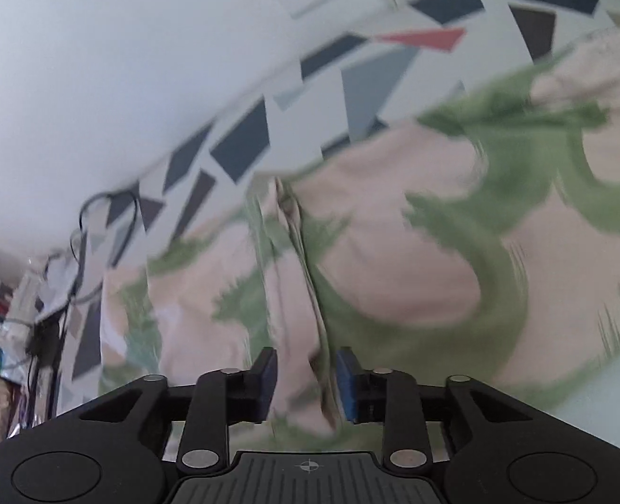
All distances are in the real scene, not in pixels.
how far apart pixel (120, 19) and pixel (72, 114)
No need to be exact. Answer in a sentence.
The distance is about 204 mm.

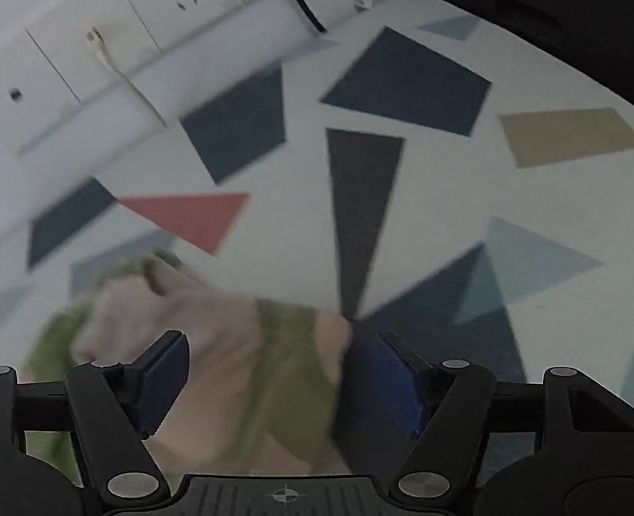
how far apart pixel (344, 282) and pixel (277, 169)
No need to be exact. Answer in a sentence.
The distance is about 112 mm.

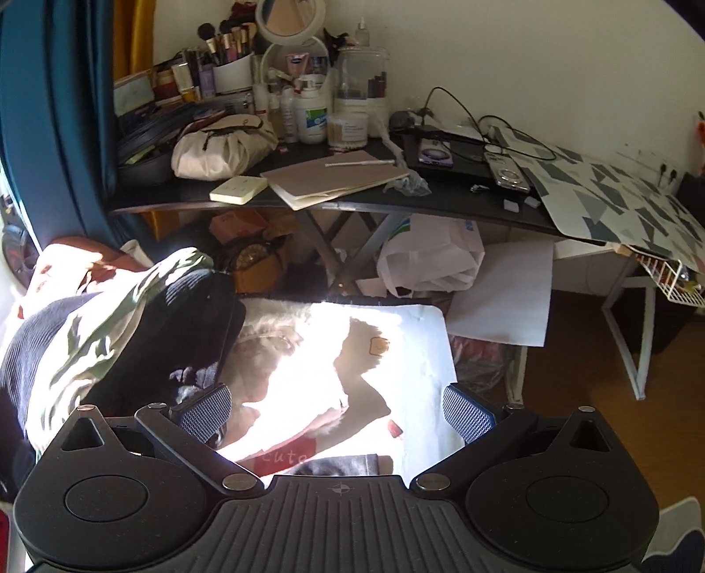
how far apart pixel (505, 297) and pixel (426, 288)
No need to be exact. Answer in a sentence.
The distance is about 246 mm.

